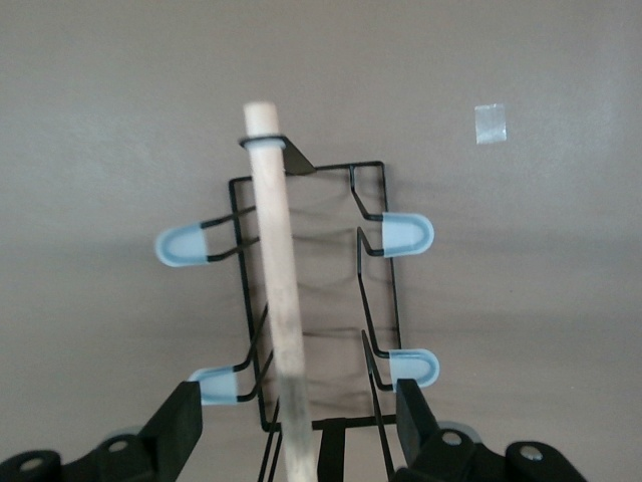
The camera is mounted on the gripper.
Using the pale-tipped pegs @ (x=398, y=234) as the anchor, which vertical direction in the image is the rod @ (x=282, y=312)? Answer up or down.
Down.
Right or left — which way should the gripper go to back away from the pale-tipped pegs @ (x=398, y=234)?
Left.
For the rod @ (x=282, y=312), the stationary target, which direction must the pale-tipped pegs @ (x=398, y=234) be moved horizontally in the image?
Left.
fingertips past the pale-tipped pegs @ (x=398, y=234) after moving the gripper 5cm forward?
Yes.
